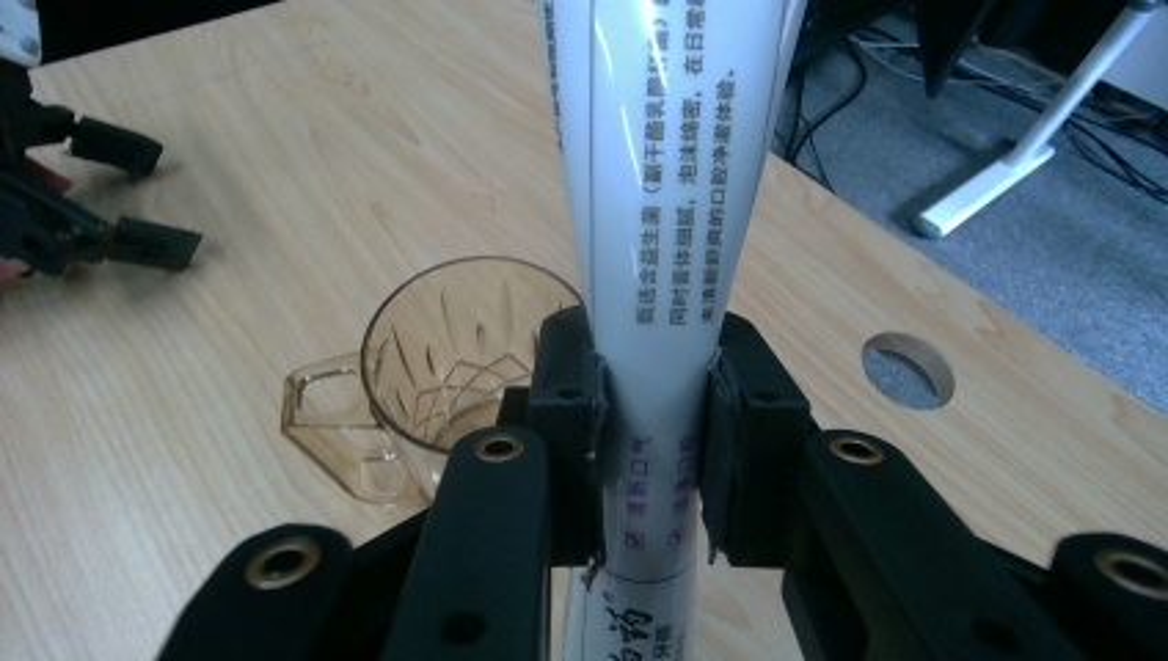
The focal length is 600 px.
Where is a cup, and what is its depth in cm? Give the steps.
Pixel: (453, 337)
Endpoints: (330, 472), (510, 260)
Span in pixels = √((510 - 330)² + (472 - 260)²) = 278 px
True span ≈ 10.6 cm
Distance from the camera = focal length × true span / span in pixels = 600 × 10.6 / 278 = 22.9 cm
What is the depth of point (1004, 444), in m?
0.301
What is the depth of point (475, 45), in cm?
49.3
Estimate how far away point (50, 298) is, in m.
0.320
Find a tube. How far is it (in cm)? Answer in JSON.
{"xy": [668, 67], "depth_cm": 6.1}
